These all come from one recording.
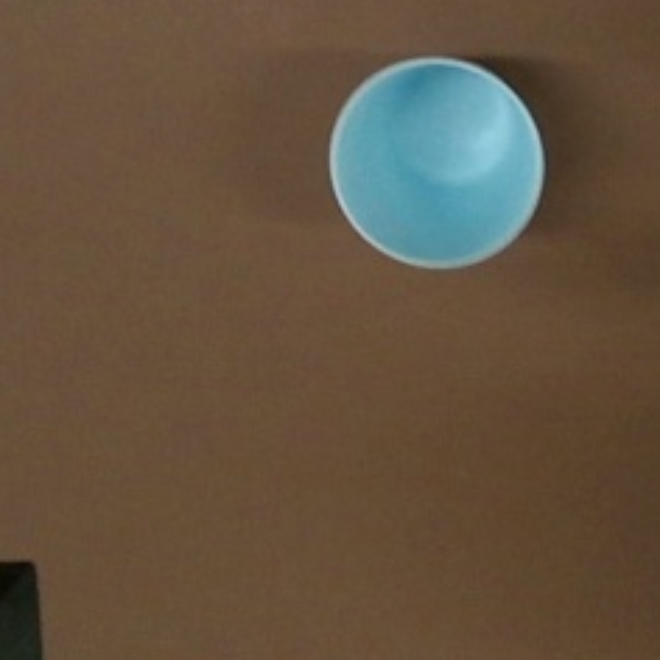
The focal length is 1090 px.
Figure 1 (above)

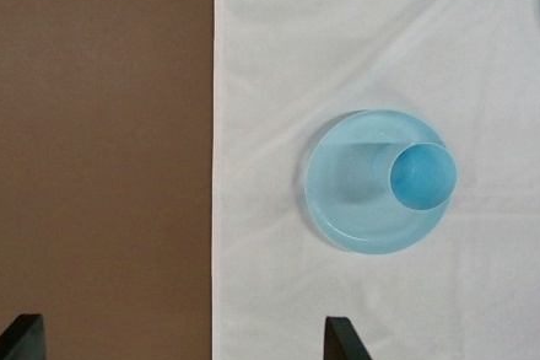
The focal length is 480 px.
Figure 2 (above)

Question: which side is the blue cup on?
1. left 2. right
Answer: 2.

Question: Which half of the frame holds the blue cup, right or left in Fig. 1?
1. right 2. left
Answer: 1.

